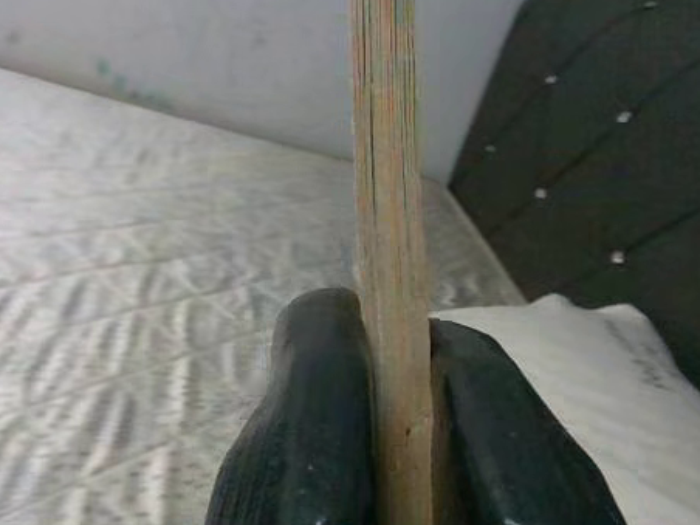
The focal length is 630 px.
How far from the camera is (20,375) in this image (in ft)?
1.942

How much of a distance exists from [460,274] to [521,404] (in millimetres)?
1082

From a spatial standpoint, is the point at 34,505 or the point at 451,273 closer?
the point at 34,505

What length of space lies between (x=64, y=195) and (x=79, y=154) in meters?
0.175

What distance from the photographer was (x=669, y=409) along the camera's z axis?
22.80 inches

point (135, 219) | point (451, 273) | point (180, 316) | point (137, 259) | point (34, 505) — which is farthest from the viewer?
point (451, 273)

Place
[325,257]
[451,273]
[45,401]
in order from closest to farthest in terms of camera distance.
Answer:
[45,401], [325,257], [451,273]

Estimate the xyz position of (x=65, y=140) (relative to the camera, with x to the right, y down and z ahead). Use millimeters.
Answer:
(-500, -214, 1108)

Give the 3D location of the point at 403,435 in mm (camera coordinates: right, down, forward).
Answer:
(7, 21, 75)

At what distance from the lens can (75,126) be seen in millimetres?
1171

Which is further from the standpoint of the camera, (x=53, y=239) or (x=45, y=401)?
(x=53, y=239)

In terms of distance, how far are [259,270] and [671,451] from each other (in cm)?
58.5

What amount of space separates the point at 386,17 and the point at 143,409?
0.581 m

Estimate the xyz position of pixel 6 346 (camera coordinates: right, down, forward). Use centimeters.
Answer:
(-34.5, 8.5, 62.1)

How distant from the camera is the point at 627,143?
3.132 ft

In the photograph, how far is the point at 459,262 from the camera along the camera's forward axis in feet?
3.886

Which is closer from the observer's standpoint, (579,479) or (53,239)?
(579,479)

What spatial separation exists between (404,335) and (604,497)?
0.030m

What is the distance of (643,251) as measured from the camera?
874 mm

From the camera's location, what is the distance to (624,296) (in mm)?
889

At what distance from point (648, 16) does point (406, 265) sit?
1080mm

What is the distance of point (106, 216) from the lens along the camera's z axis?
0.912 meters

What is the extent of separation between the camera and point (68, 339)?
0.660m
